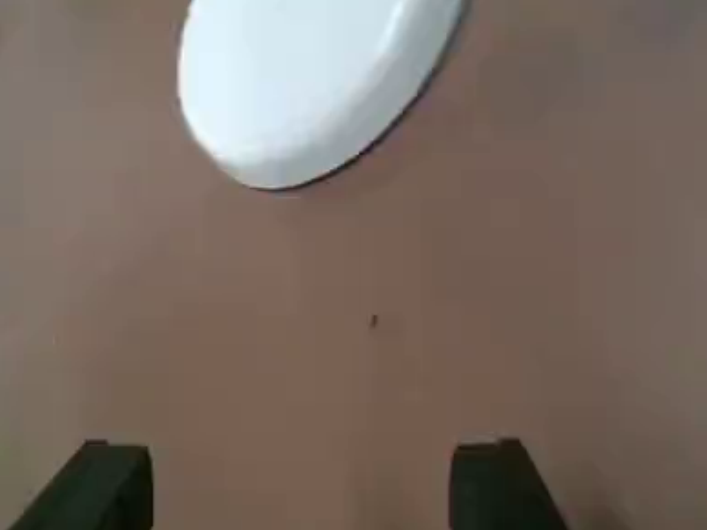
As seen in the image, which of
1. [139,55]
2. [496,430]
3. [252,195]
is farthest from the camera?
[139,55]

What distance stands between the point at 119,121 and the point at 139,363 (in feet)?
0.592

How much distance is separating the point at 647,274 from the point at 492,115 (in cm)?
8.7

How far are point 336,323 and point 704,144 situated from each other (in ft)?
0.492

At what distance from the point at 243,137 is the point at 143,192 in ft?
0.402

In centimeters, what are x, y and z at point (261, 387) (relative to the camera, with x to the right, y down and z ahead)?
(-4.0, 5.3, 30.7)

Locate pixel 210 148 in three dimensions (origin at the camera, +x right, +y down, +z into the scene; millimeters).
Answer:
(-69, -56, 338)

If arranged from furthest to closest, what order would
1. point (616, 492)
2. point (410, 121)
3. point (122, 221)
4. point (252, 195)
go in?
1. point (122, 221)
2. point (252, 195)
3. point (410, 121)
4. point (616, 492)

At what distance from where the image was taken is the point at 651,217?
0.710 feet

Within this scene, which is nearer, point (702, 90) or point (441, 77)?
point (702, 90)

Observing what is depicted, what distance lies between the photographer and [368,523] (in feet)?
0.832

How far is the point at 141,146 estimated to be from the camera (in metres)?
0.434

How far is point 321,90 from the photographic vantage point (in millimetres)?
295

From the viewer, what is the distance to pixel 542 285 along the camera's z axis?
9.22 inches

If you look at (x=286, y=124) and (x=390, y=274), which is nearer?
(x=390, y=274)

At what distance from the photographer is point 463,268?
0.256 meters

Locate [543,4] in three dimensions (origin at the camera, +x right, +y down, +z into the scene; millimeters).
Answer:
(73, -99, 264)

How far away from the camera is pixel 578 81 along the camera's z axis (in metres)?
0.245

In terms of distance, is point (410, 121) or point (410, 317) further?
point (410, 121)

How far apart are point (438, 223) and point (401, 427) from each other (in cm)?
7.7

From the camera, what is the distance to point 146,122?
44.0 centimetres

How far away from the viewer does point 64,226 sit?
0.474 metres

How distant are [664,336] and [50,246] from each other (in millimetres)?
407
